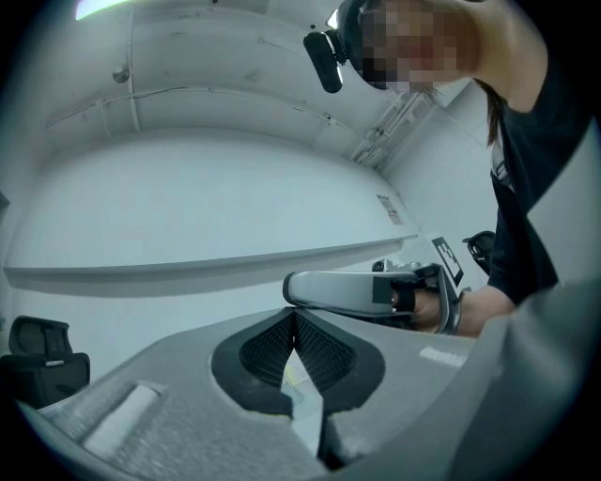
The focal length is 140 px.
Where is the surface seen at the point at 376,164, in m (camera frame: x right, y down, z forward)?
(1.636, -1.492, 2.508)

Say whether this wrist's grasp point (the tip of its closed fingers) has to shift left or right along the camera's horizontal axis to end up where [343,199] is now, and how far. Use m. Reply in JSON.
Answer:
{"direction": "right", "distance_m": 0.513}

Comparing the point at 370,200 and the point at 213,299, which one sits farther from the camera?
the point at 370,200

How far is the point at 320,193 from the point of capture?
1.399m

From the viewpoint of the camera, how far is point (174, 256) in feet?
2.109

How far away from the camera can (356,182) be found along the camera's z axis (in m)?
1.871

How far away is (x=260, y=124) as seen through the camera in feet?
4.814

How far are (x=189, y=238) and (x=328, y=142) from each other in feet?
7.237

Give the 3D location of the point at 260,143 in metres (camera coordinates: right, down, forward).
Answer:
(-0.415, -1.097, 1.451)

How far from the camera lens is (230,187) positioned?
100.6 centimetres

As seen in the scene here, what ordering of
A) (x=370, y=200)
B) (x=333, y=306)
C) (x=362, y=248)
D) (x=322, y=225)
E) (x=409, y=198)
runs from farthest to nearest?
1. (x=409, y=198)
2. (x=370, y=200)
3. (x=362, y=248)
4. (x=322, y=225)
5. (x=333, y=306)

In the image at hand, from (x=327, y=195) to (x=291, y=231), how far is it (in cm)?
65.4

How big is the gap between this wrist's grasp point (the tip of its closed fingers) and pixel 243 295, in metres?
0.869

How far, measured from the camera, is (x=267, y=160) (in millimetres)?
1334

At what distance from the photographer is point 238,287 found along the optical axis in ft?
2.788

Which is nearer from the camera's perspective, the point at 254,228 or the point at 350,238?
the point at 254,228

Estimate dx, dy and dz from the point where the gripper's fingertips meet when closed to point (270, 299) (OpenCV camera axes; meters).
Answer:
(-0.178, 0.360, 0.786)

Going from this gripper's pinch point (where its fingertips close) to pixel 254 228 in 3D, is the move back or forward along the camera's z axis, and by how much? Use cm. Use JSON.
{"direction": "forward", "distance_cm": 81.5}

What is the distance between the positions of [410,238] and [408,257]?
1.293 feet

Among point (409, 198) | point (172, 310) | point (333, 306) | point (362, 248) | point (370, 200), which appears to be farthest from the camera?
point (409, 198)

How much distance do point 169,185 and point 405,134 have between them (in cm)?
350.1

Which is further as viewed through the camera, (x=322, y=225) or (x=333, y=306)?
(x=322, y=225)

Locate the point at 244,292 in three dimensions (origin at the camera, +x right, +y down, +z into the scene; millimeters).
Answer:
(-333, 357, 852)

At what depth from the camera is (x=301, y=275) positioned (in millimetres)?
99

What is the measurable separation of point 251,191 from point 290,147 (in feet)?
3.329

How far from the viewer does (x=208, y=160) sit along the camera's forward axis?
105.1 centimetres

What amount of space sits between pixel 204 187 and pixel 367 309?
3.882ft
